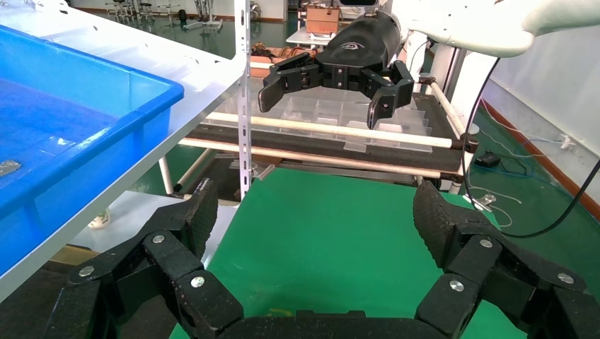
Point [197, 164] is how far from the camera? around 152 cm
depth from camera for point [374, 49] around 36 cm
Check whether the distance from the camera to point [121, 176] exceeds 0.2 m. yes
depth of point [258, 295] around 53 cm
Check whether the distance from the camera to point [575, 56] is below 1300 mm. no
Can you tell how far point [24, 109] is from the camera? around 40 cm
